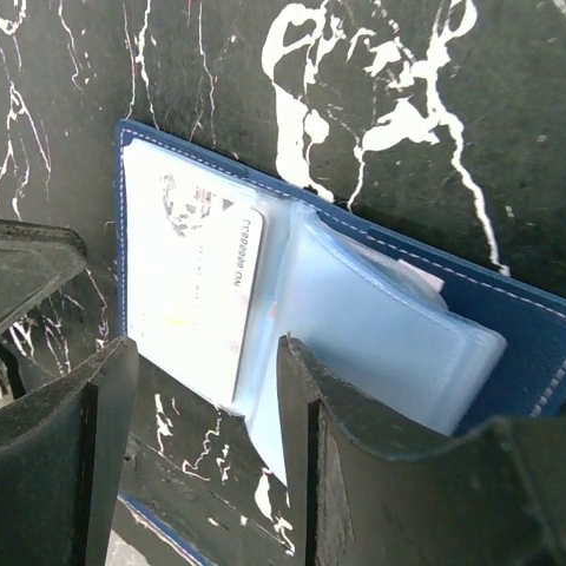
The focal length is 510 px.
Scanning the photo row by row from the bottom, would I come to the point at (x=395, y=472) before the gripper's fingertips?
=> yes
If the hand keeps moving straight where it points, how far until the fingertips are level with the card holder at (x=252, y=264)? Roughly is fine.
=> 0.03 m
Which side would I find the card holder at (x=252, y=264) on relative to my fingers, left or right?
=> right
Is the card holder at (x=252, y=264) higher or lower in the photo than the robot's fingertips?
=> higher
